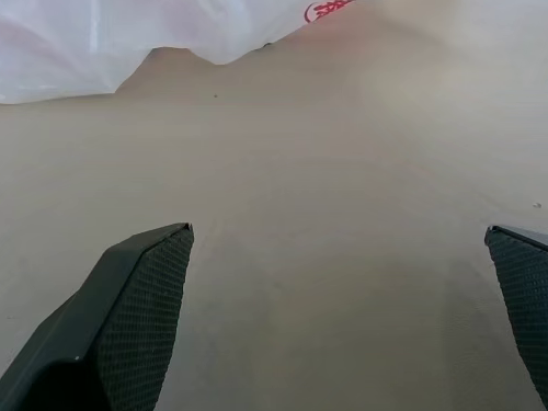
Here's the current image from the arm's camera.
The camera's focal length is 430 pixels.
In this image, is the point at (152, 374) over 10 centimeters away from the camera?
a. No
b. Yes
a
Do you think the point at (492, 281) or the point at (12, 250) is closer to the camera?
a. the point at (492, 281)
b. the point at (12, 250)
a
In this image, is the point at (182, 225) over 20 centimeters away from the camera?
a. No
b. Yes
a
